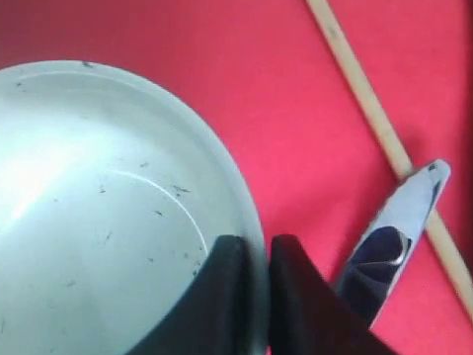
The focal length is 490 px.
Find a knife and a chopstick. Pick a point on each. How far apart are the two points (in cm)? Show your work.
Knife: pixel (399, 223), depth ≈ 16.1 cm
Chopstick: pixel (354, 75), depth ≈ 17.8 cm
Offset in the image plane ≈ 5.2 cm
Depth offset = 17.8 - 16.1 = 1.7 cm
Distance = √(offset in the image plane² + depth offset²) = √(5.2² + 1.7²) = 5.5 cm
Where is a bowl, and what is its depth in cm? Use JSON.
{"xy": [57, 214], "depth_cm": 13.9}
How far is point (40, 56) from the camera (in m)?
0.202
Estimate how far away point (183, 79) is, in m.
0.190
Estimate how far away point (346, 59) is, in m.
0.180
